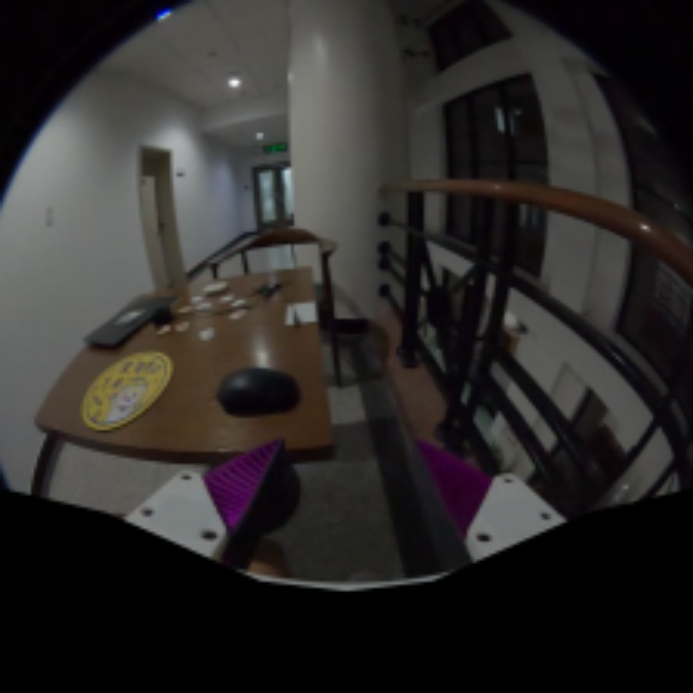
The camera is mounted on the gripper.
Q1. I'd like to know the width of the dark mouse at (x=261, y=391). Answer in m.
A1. Approximately 0.059 m

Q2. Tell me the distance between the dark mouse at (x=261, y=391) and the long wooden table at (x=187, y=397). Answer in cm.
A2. Approximately 13.4 cm

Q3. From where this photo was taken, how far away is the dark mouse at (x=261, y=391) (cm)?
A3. Approximately 32.4 cm

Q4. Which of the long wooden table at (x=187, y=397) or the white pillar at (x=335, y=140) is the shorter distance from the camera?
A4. The long wooden table

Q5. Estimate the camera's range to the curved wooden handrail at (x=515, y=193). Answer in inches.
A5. Approximately 14.3 in

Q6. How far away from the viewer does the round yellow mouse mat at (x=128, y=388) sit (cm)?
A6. Approximately 35.2 cm

